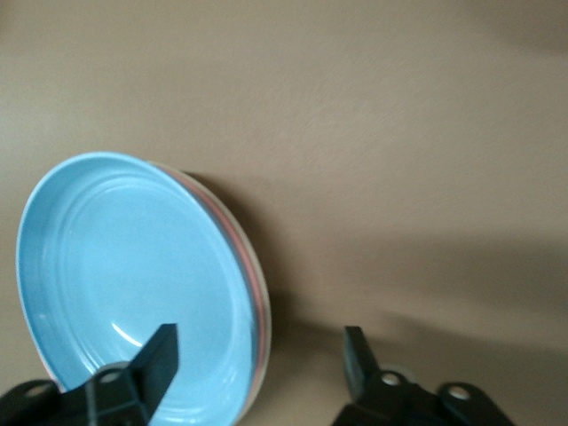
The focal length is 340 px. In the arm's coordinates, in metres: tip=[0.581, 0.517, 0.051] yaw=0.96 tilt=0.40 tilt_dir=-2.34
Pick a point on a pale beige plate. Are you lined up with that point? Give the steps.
Pale beige plate: at (267, 343)
Where the gripper would land: (302, 305)
Offset right in the image ≈ -0.012 m
Offset up in the image ≈ -0.014 m
Image right, in the arm's axes = (cos(yaw), sin(yaw)) = (cos(0.96), sin(0.96)) = (0.574, 0.819)
Image up, in the arm's axes = (-sin(yaw), cos(yaw)) = (-0.819, 0.574)
Move = offset right * image right + offset up * image up = -0.012 * (0.574, 0.819) + (-0.014) * (-0.819, 0.574) = (0.005, -0.018) m
Goal = tip + move = (0.581, 0.517) + (0.005, -0.018) = (0.586, 0.499) m
Length of the move = sqrt(0.005^2 + (-0.018)^2) = 0.019 m
Lined up (within 0.02 m)? 0.019 < 0.02, so yes
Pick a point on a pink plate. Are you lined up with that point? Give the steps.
Pink plate: at (253, 292)
Where the gripper would land: (302, 305)
Offset right in the image ≈ -0.016 m
Offset up in the image ≈ 0.017 m
Image right, in the arm's axes = (cos(yaw), sin(yaw)) = (cos(0.96), sin(0.96)) = (0.574, 0.819)
Image up, in the arm's axes = (-sin(yaw), cos(yaw)) = (-0.819, 0.574)
Move = offset right * image right + offset up * image up = -0.016 * (0.574, 0.819) + 0.017 * (-0.819, 0.574) = (-0.023, -0.003) m
Goal = tip + move = (0.581, 0.517) + (-0.023, -0.003) = (0.558, 0.514) m
Length of the move = sqrt((-0.023)^2 + (-0.003)^2) = 0.023 m
Lined up (within 0.02 m)? 0.023 >= 0.02, so no
